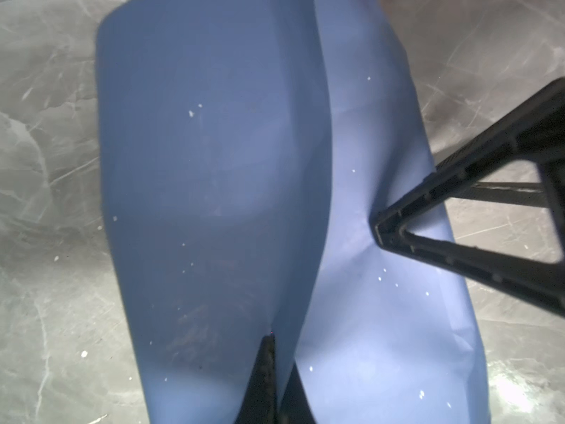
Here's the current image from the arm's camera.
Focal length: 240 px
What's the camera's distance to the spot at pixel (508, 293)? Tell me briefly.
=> The spot at pixel (508, 293) sits about 8 centimetres away.
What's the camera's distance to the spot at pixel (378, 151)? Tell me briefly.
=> The spot at pixel (378, 151) sits about 11 centimetres away.
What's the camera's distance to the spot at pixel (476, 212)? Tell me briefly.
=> The spot at pixel (476, 212) sits about 21 centimetres away.
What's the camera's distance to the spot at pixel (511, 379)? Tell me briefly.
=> The spot at pixel (511, 379) sits about 22 centimetres away.
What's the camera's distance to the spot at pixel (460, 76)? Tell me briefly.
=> The spot at pixel (460, 76) sits about 21 centimetres away.
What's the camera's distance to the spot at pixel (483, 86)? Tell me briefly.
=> The spot at pixel (483, 86) sits about 21 centimetres away.
